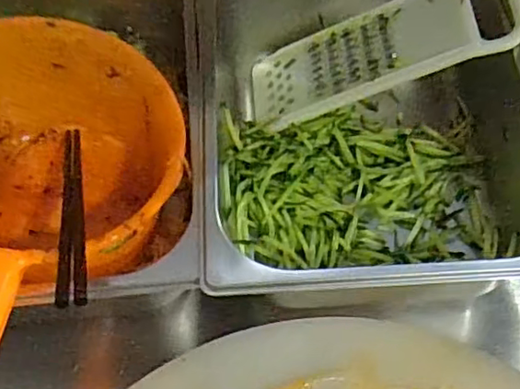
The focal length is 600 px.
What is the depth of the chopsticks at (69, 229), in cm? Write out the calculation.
Edges: (70, 130), (69, 305)
Real span ≈ 12.1 cm
Apparent span = sqrt((70 - 69)^2 + (305 - 130)^2) = 175 px
Depth = focal length * real span / apparent span = 600 * 12.1 / 175 = 41.5 cm
